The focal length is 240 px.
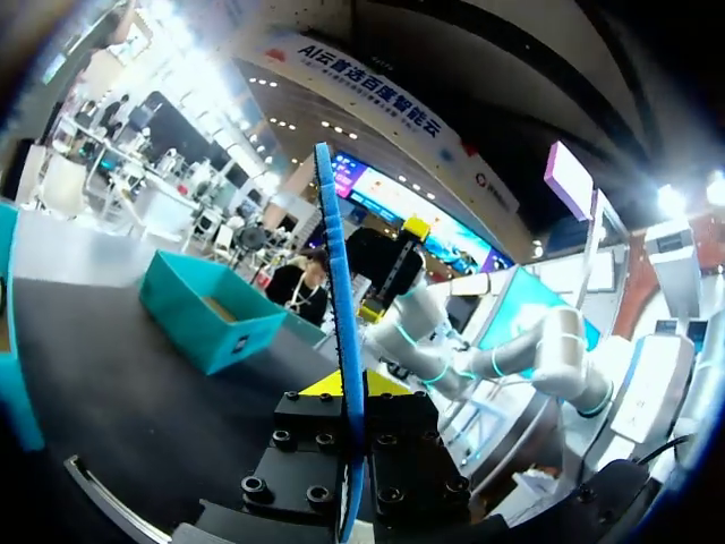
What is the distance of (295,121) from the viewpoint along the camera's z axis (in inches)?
238.32

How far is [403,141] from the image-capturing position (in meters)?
4.893

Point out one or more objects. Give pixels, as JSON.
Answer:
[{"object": "insole", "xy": [338, 329]}]

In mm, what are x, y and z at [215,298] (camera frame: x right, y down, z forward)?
(-538, 78, 774)

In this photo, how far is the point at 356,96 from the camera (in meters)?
4.590

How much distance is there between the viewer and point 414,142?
16.127 ft

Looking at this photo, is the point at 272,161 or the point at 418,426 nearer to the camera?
the point at 418,426

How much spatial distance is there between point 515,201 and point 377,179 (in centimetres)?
411.9

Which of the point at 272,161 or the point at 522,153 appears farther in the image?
the point at 272,161

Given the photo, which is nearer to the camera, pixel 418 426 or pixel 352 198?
pixel 418 426

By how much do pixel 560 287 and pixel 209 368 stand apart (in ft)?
12.677

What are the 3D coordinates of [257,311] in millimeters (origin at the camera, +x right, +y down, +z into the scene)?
(-350, 114, 759)

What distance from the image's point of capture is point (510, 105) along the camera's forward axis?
2.909 metres

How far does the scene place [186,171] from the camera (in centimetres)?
413.7

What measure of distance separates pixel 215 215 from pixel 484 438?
224.97 inches

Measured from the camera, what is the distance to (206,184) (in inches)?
180.45

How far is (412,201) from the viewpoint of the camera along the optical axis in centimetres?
682.7

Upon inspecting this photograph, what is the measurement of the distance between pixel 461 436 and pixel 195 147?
7.952 metres
